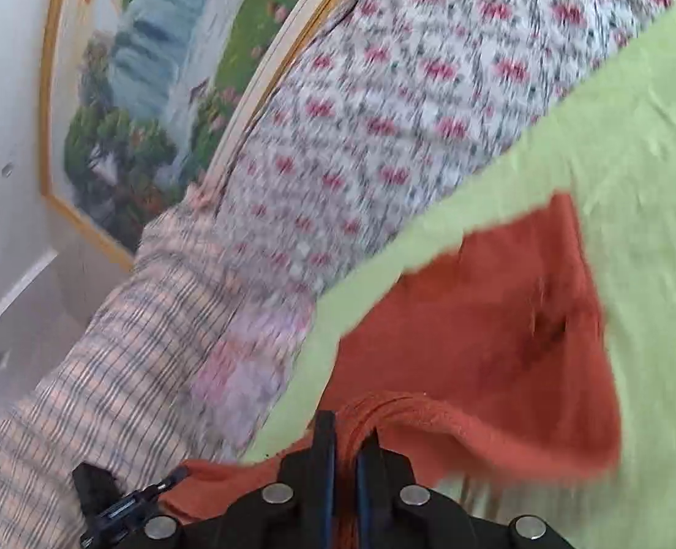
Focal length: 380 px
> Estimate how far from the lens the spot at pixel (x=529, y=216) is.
0.419 meters
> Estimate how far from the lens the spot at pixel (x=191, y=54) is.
0.814 meters
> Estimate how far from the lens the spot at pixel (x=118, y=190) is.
1.239 meters
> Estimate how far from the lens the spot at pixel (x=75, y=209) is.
1.420 meters
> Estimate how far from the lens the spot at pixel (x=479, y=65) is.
0.495 meters
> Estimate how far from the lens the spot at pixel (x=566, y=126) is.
0.456 meters
